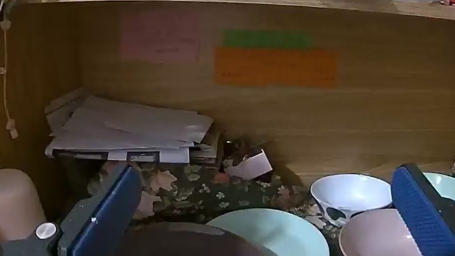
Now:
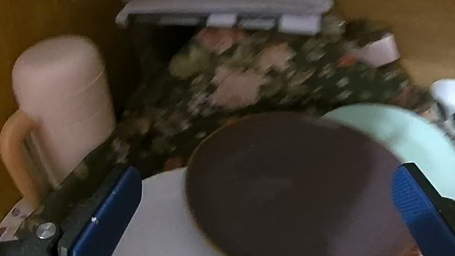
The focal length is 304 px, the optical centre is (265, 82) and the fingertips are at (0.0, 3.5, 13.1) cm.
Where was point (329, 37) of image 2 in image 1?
[203, 162]
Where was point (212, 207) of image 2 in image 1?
out of view
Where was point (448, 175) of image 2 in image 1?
out of view
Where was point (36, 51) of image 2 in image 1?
out of view
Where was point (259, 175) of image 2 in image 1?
out of view
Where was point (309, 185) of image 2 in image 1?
out of view
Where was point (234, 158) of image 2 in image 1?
out of view
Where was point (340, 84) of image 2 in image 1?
[218, 197]
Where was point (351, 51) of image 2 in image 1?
[226, 169]
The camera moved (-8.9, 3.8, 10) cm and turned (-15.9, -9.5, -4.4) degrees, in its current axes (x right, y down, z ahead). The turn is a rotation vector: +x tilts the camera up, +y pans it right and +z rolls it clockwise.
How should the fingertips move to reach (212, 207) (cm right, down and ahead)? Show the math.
Same point in image 1: out of view, so can't triangulate
Depth by eye ≈ 21.5 cm
Right of the camera ≈ -4.0 cm
Down from the camera ≈ 9.5 cm
From the fingertips = (right, down, depth) − fingertips = (-4.0, 9.5, 21.5) − (0.0, 3.5, 13.1) = (-4.0, 6.0, 8.4) cm
Is that point where the fingertips would close? no
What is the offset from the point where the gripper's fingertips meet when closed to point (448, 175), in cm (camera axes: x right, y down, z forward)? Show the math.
Same point in image 1: out of view, so can't triangulate
Depth by eye ≈ 27.7 cm
Right of the camera ≈ 20.0 cm
Down from the camera ≈ 10.2 cm
From the fingertips = (right, down, depth) − fingertips = (20.0, 10.2, 27.7) − (0.0, 3.5, 13.1) = (20.0, 6.7, 14.6) cm
Is that point where the fingertips would close? no
